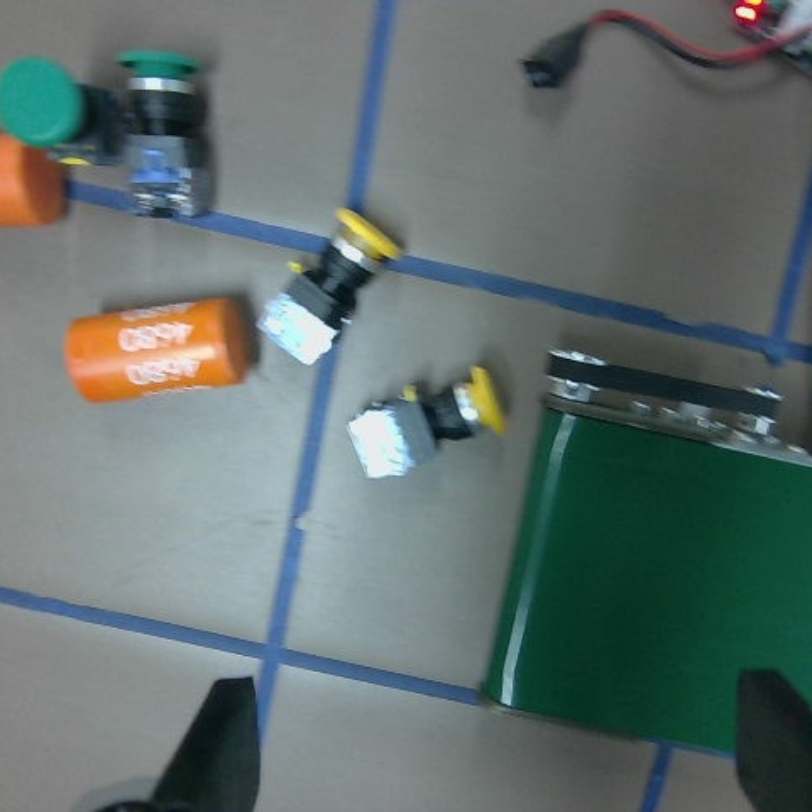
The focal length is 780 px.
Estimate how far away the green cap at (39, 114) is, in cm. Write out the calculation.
Physical size ≈ 3.7 cm
Edges: (39, 58), (39, 146)
Size in the image = 146 - 58 = 88 px
Distance from the camera = focal length × physical size / size in the image = 780 × 3.7 / 88 = 32.8 cm
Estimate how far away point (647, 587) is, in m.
0.377
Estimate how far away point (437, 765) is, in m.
0.473
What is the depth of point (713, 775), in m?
0.473
